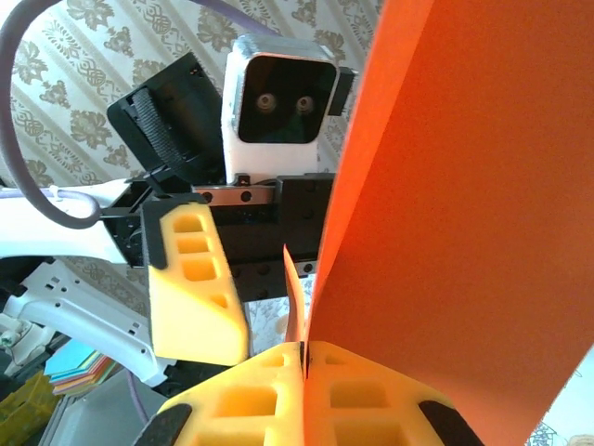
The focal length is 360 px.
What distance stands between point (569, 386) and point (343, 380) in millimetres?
378

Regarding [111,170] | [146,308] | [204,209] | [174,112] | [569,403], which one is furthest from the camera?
[146,308]

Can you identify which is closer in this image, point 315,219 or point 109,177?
point 315,219

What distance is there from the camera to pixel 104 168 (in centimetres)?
65.9

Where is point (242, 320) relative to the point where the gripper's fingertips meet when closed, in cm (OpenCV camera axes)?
(-1.9, -0.5, 1.9)

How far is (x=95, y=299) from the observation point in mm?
426

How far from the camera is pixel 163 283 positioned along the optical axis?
11.6cm

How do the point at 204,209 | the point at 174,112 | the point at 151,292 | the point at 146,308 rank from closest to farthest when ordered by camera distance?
the point at 151,292, the point at 204,209, the point at 174,112, the point at 146,308

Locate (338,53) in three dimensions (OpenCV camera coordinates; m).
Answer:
(0.070, -0.308, 0.658)

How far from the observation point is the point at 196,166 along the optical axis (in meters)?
0.22

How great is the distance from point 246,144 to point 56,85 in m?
0.60

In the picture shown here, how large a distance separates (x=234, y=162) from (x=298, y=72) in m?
0.06

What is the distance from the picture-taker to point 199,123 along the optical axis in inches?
8.49

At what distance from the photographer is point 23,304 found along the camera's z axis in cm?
38.2

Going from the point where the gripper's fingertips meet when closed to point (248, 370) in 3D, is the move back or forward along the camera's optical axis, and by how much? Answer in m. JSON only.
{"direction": "back", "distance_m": 0.018}

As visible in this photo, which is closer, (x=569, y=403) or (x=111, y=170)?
(x=569, y=403)

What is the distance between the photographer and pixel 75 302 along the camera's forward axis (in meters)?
0.41

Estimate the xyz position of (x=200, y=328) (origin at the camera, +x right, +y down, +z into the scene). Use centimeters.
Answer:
(-3.2, 3.4, 11.5)

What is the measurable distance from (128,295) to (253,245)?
0.71 m

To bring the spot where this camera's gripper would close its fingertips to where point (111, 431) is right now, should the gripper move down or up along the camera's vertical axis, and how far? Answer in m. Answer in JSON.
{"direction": "down", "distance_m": 0.367}

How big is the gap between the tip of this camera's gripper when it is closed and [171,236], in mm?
69

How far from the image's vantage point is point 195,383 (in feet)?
1.51

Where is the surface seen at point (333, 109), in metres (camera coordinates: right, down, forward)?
(0.016, -0.055, 0.174)

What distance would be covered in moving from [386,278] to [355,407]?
6.7cm

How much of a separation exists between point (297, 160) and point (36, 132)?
0.64 m

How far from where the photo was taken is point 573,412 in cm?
31.9

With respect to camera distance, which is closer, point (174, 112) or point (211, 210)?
point (211, 210)
